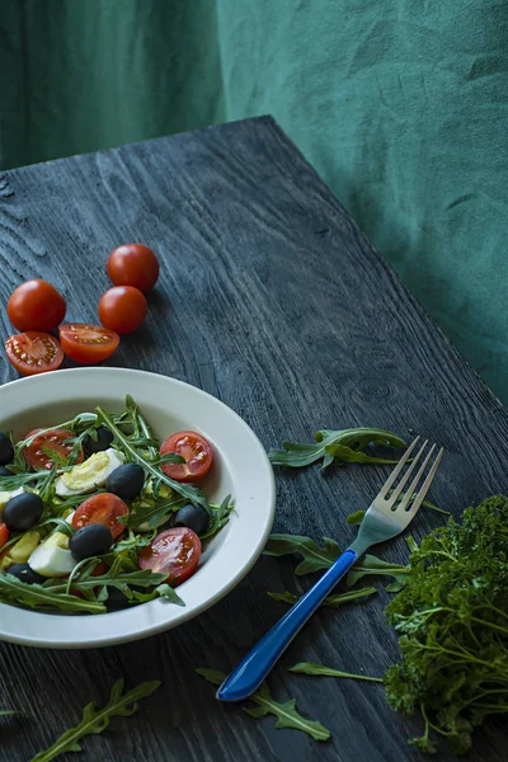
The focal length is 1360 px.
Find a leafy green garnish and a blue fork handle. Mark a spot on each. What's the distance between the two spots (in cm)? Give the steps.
Leafy green garnish: at (330, 556), depth: about 75.3 cm
Blue fork handle: at (281, 635), depth: about 70.4 cm
Gap in the image plane: about 4.5 cm
Depth gap = 75.3 - 70.4 = 4.9 cm
Total distance = sqrt(gap in the image plane^2 + depth gap^2) = sqrt(4.5^2 + 4.9^2) = 6.7 cm
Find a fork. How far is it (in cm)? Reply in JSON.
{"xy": [311, 600], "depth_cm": 72.1}
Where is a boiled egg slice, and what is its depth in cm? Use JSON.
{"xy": [89, 474], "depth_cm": 75.6}
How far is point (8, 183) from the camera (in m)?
1.054
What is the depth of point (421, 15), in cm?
101.2
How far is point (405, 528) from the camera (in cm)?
78.0
